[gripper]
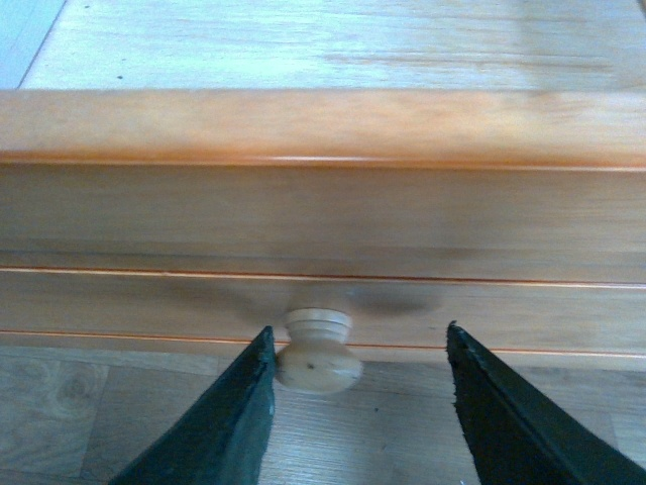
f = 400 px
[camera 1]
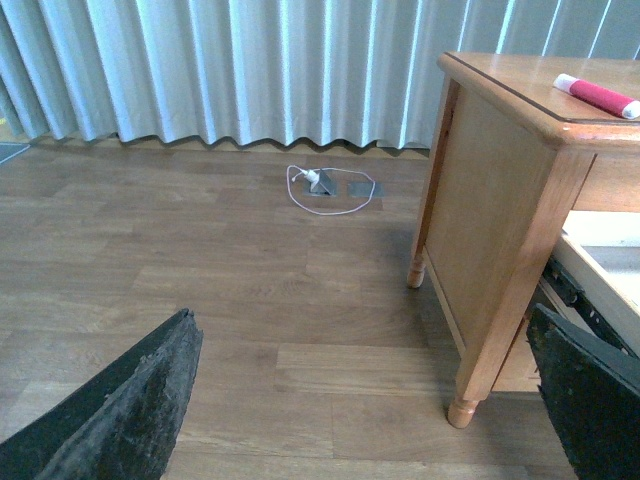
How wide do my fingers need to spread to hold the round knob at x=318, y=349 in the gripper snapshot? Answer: 17 millimetres.
